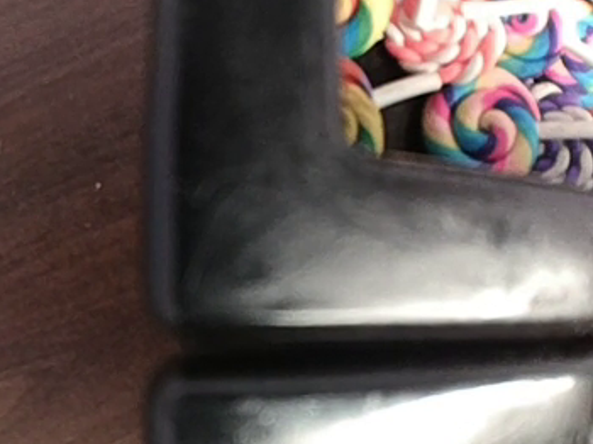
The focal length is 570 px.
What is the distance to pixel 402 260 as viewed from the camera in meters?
0.045

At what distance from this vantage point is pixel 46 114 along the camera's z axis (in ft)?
0.611

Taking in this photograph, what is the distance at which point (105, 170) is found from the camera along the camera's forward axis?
18.9 centimetres

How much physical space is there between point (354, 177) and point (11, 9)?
7.72 inches

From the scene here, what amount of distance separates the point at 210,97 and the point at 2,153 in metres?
0.169

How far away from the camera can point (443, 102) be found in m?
0.122

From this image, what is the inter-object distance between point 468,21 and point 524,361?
95 millimetres

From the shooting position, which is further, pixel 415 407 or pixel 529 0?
pixel 529 0

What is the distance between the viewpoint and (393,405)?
0.046 m

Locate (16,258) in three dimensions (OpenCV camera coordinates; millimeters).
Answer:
(-96, 11, 180)

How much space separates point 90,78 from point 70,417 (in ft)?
0.396

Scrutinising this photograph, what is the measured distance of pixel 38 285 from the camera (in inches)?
7.11

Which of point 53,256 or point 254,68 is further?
point 53,256

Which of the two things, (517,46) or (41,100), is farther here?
(41,100)

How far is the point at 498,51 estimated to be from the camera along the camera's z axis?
0.125 meters

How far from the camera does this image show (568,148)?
0.425ft

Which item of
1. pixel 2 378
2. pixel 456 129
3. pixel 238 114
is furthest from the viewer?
pixel 2 378

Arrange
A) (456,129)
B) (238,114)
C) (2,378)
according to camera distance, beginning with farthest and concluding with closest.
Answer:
(2,378), (456,129), (238,114)

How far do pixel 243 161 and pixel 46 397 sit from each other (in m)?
0.170

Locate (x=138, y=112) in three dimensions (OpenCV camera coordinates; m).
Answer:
(-0.054, -0.039, 0.192)

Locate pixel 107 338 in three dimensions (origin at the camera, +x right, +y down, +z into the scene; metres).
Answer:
(-0.064, 0.039, 0.183)

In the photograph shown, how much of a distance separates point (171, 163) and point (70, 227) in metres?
0.157

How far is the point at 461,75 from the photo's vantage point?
12.2 centimetres
